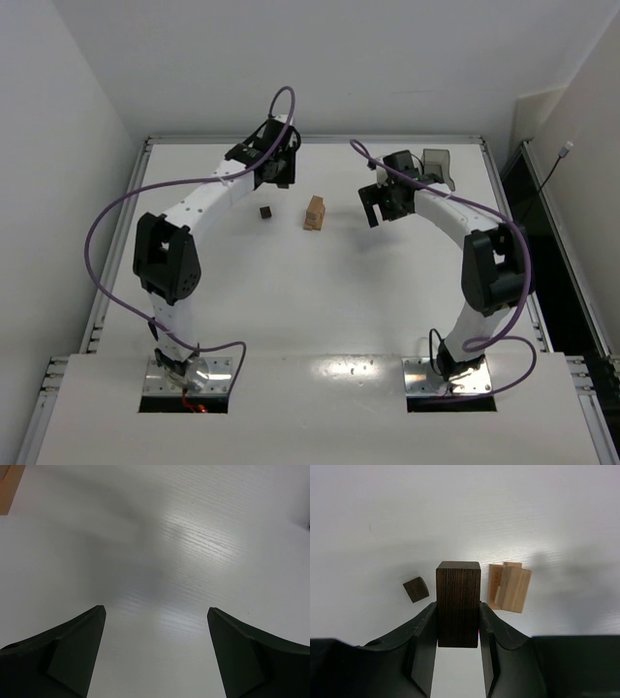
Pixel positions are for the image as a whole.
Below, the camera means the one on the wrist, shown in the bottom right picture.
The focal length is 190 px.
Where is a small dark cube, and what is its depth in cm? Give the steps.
Pixel: (416, 589)
Endpoints: (412, 579), (421, 599)
Size in the image = √((421 − 412)² + (599 − 579)²) = 22 px
Actual size ≈ 3.4 cm
Distance from the camera = focal length × actual size ÷ size in the image = 190 × 3.4 ÷ 22 = 29.4 cm
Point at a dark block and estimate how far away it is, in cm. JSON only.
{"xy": [458, 596], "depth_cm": 13.1}
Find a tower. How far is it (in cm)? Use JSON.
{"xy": [510, 587], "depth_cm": 25.5}
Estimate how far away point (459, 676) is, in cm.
33.5
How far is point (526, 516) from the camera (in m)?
0.316
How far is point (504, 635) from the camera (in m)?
0.081
